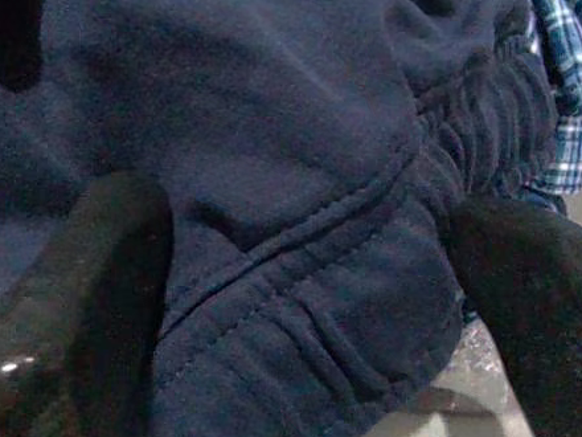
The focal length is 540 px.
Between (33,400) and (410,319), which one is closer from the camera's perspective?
(33,400)

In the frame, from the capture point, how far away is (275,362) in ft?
0.307

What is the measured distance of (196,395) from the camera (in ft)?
0.298

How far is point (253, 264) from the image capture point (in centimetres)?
9.5

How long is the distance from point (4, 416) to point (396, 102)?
0.082m

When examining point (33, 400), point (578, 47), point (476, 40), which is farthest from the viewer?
point (578, 47)

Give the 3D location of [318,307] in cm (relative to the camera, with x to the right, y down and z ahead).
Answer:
(0.5, 1.6, 9.5)

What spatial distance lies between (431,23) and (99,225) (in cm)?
8.8

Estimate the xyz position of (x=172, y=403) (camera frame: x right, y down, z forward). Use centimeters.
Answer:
(-2.0, 3.0, 9.1)

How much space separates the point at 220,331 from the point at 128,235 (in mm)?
24

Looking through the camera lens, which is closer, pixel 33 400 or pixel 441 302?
pixel 33 400

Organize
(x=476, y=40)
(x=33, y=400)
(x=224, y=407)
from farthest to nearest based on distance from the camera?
(x=476, y=40)
(x=224, y=407)
(x=33, y=400)

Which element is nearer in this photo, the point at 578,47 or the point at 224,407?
the point at 224,407

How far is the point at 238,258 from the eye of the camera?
9.7 cm

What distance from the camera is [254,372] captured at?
3.63 inches

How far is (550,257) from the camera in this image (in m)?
0.073

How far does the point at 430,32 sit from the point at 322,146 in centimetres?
4.5

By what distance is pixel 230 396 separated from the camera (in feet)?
0.299

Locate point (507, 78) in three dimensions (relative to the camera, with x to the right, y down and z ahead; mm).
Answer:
(59, -38, 145)

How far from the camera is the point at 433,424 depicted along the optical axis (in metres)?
0.182

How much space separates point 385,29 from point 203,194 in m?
0.051

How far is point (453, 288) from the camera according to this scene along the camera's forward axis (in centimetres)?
10.6
